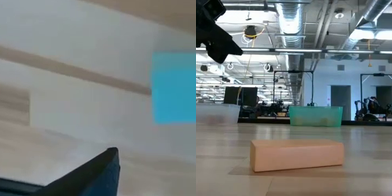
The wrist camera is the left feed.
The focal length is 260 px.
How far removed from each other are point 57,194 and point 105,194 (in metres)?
0.023

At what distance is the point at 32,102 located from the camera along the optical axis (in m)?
0.175

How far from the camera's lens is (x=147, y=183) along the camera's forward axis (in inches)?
7.32

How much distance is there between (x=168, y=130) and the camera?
159 mm

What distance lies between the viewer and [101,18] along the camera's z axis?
0.138 meters

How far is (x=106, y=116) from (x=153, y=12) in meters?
0.069

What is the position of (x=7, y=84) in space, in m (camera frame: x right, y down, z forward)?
(-0.053, -0.008, 0.173)

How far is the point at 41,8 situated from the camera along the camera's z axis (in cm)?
14.4

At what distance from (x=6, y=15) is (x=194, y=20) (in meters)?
0.098

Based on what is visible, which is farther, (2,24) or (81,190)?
(2,24)

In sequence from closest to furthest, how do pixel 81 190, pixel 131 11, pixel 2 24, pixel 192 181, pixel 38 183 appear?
pixel 81 190 < pixel 131 11 < pixel 2 24 < pixel 192 181 < pixel 38 183

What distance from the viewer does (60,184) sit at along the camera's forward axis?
76 millimetres

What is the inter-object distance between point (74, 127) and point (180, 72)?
90 mm

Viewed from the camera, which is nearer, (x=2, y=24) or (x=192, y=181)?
(x=2, y=24)

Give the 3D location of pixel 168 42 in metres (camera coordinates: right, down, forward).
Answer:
(0.037, -0.030, 0.134)

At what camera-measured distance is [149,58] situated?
141mm

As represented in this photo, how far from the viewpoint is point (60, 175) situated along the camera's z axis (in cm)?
20.2

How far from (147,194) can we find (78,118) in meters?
0.082

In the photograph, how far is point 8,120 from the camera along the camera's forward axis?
18.7 centimetres

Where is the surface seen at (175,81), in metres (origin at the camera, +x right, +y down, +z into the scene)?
(0.034, -0.008, 0.110)

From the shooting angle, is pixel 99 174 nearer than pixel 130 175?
Yes

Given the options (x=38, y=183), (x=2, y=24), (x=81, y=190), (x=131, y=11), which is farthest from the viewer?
(x=38, y=183)

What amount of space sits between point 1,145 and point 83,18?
4.43 inches
